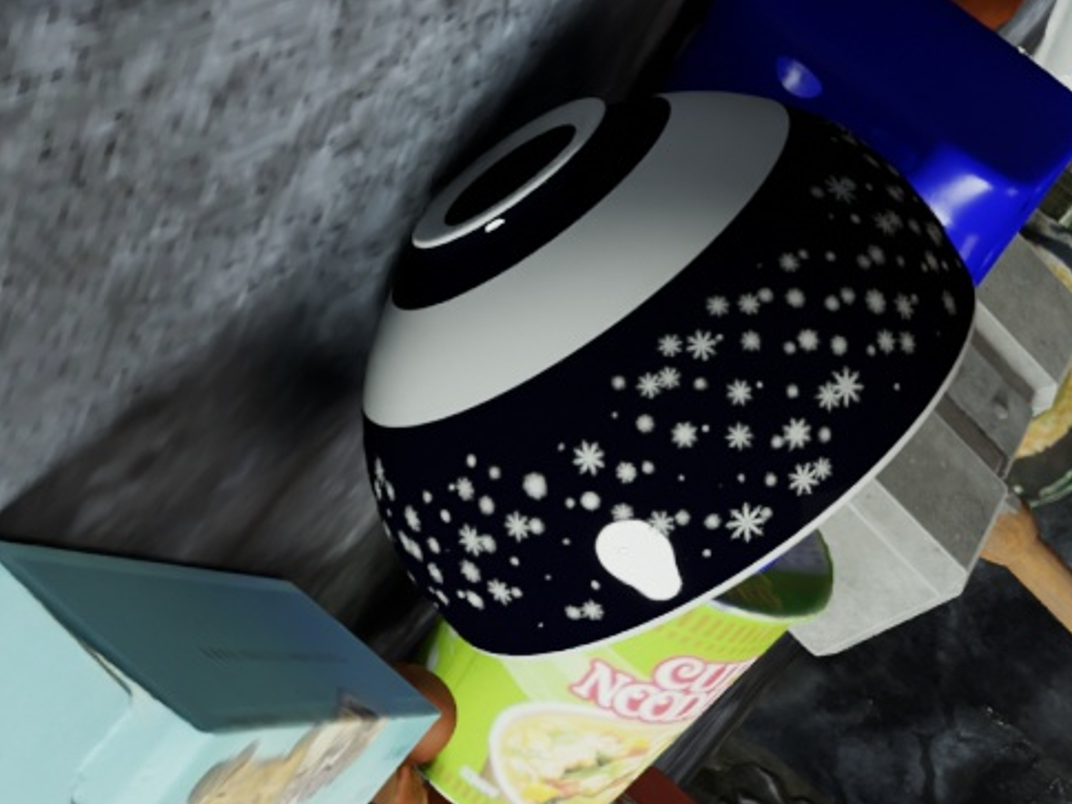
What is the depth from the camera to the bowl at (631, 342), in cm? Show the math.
Edge pixels: (367, 361), (960, 357)
Real span parallel to the image plane: about 11.1 cm
Span in the image = sqrt((960 - 367)^2 + (361 - 357)^2) = 593 px
Focal length: about 2030 px
Distance = focal length * real span / span in the image = 2030 * 11.1 / 593 = 38.0 cm
